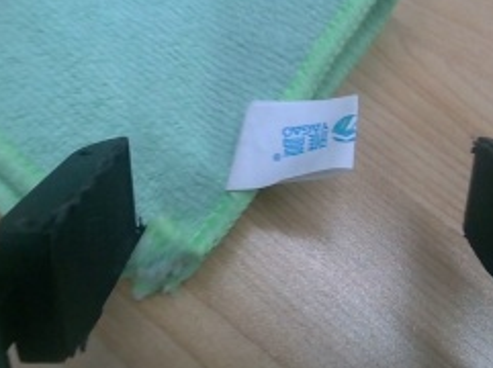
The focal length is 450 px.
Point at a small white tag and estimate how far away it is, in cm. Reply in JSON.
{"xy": [295, 142], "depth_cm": 10.3}
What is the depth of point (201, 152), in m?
0.111
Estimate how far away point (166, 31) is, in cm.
12.8
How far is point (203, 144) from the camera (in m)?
0.112
